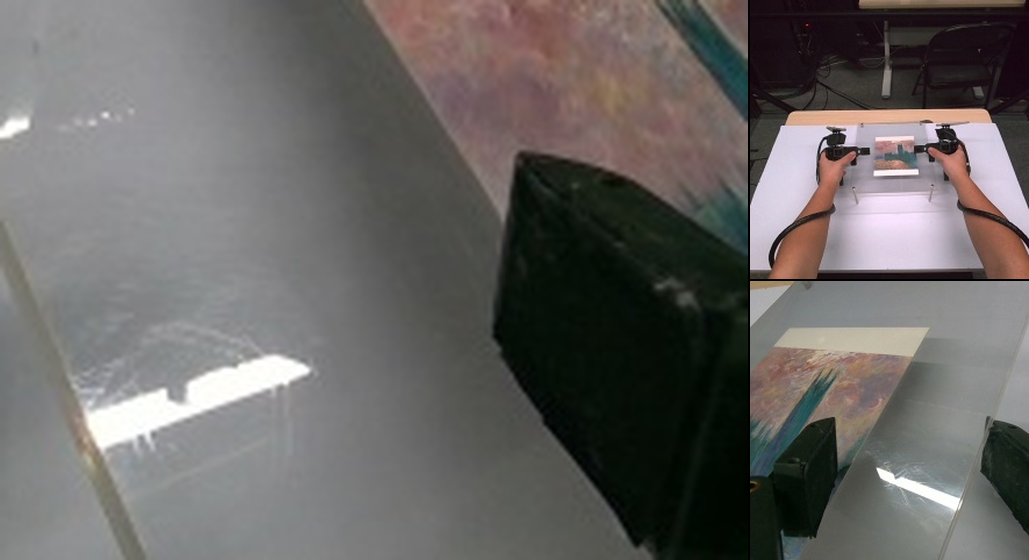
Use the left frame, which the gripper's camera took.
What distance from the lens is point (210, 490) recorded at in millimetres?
130

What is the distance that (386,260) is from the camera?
0.544 ft

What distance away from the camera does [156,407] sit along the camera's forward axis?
12.9 centimetres

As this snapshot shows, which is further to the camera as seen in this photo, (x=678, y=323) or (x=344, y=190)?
(x=344, y=190)

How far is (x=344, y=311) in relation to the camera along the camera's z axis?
154 millimetres

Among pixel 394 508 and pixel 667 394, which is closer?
pixel 667 394

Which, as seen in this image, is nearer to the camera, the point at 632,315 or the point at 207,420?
the point at 632,315

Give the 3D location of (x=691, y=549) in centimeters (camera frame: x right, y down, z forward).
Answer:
(2.5, 2.2, 8.3)

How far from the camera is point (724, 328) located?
0.250ft

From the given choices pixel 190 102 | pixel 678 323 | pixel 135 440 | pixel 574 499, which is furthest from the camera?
pixel 574 499

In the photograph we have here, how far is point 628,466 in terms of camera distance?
0.284ft

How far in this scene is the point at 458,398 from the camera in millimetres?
164

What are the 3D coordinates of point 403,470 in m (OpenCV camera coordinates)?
(0.004, 0.029, 0.147)

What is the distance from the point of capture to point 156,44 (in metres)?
0.149

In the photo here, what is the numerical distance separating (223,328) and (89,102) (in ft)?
0.137

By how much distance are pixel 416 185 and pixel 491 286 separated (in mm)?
24

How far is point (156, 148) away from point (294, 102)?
0.032 metres

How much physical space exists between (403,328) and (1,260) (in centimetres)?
7.2

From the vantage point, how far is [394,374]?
156mm

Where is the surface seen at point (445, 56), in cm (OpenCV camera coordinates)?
(1.0, -3.2, 13.2)

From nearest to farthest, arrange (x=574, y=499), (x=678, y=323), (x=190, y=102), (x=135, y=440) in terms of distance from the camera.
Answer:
1. (x=678, y=323)
2. (x=135, y=440)
3. (x=190, y=102)
4. (x=574, y=499)

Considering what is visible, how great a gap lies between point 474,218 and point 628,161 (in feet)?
0.146

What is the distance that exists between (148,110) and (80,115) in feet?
0.041
